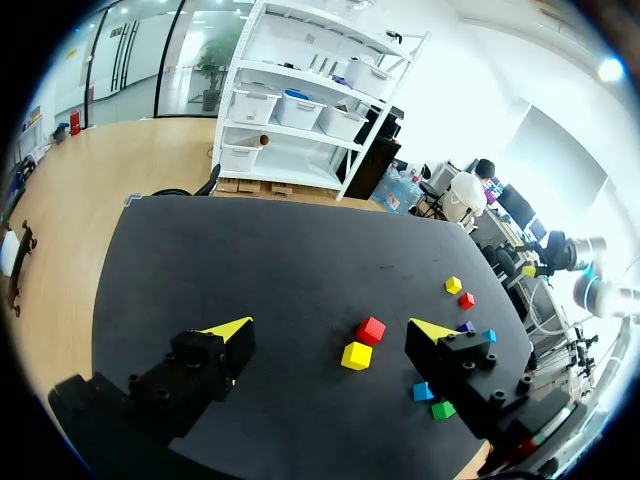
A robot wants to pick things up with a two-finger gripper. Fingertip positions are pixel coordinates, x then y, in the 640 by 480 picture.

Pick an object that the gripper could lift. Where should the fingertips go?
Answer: [[329, 361], [375, 358]]

